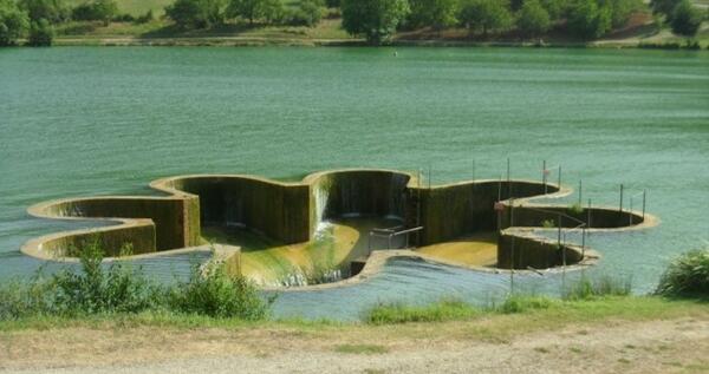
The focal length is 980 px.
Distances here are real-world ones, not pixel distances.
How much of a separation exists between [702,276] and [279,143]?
115ft

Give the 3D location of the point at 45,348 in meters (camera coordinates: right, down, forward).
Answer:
(-4.99, 2.62, 15.91)

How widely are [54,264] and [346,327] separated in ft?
36.6

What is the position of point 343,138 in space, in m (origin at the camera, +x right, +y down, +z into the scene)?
(-0.63, -2.73, 55.41)

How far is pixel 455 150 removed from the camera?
5216cm

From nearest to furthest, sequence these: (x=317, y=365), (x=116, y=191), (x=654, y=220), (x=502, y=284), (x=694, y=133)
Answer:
(x=317, y=365) < (x=502, y=284) < (x=654, y=220) < (x=116, y=191) < (x=694, y=133)

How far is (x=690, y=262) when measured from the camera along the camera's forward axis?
20.9 meters

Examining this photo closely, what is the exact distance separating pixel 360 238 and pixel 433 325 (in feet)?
60.9

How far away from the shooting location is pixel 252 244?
35.2 metres

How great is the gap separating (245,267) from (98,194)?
10.5m

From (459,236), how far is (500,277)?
11185 mm

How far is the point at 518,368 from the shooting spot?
15352 mm

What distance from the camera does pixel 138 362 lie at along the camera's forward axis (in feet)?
50.0

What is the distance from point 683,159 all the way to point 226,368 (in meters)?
40.3

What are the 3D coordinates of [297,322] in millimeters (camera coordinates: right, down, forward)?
(-1068, 2533, 18344)

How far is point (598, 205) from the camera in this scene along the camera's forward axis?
37.4m

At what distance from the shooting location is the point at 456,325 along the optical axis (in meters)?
18.0

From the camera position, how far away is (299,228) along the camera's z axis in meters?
35.5

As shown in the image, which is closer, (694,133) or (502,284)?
(502,284)

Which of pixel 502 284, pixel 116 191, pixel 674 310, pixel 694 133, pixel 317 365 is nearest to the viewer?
pixel 317 365

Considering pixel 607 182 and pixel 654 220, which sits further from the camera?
pixel 607 182

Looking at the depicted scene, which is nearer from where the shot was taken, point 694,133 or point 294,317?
point 294,317

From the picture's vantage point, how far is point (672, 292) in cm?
2084
